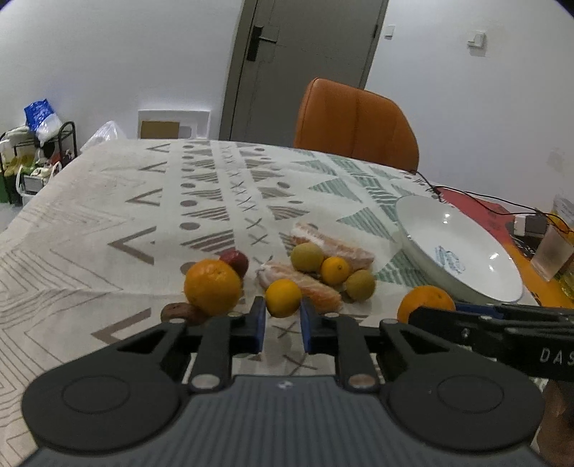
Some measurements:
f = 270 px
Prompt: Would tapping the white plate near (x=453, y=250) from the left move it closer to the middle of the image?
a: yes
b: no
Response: b

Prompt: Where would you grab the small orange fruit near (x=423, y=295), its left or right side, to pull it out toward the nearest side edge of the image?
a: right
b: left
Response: a

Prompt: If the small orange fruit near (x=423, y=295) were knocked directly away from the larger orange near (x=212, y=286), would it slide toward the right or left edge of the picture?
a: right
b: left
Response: a

